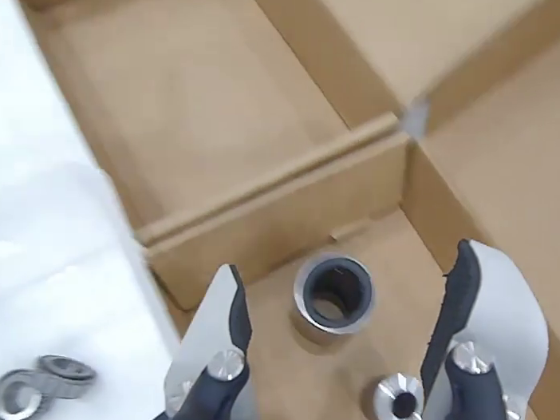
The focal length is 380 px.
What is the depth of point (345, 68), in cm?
31.5
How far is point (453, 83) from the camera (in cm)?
23.3
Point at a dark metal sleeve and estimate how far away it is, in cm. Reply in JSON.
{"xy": [335, 299], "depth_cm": 26.4}
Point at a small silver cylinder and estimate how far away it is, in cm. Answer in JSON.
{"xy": [399, 404], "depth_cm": 23.7}
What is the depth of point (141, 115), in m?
0.33
